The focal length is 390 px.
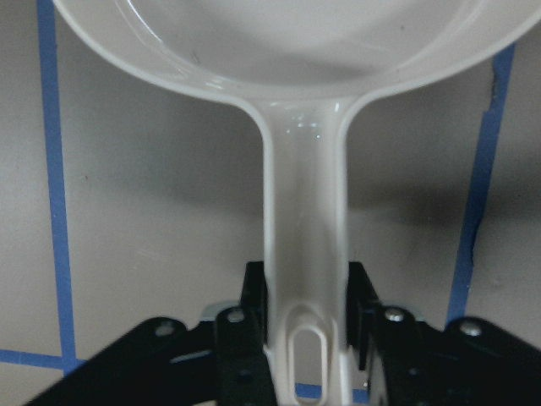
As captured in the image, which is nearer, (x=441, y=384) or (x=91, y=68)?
(x=441, y=384)

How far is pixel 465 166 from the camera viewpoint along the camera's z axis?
211 mm

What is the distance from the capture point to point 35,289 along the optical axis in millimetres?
243

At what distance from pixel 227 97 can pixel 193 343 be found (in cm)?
9.5

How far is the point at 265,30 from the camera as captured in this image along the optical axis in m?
0.185

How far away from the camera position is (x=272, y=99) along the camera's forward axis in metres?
0.158

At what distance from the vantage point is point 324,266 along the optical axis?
150 mm

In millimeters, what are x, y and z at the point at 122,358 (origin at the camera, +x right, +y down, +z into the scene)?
(-36, 37, 92)

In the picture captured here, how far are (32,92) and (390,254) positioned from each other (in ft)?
0.739

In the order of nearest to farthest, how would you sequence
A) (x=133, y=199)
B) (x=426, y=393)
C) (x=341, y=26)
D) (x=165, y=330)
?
(x=426, y=393)
(x=165, y=330)
(x=341, y=26)
(x=133, y=199)

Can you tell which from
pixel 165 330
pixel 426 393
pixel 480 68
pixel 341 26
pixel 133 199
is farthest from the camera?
pixel 133 199

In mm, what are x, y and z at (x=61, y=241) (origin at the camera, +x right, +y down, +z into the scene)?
(-129, 24, 237)

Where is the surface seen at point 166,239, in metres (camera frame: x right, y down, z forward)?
(-0.064, 0.022, 0.232)

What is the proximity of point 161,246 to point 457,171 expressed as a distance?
174 mm

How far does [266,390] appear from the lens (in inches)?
3.10

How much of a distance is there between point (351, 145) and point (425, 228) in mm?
63

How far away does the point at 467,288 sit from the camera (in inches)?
8.73

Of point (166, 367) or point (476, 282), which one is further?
point (476, 282)

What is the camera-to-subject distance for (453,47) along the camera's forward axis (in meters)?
0.165

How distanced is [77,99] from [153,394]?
18.6cm

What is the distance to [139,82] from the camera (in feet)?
0.718

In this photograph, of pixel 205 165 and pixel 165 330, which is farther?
pixel 205 165

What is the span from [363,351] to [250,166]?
5.00 inches
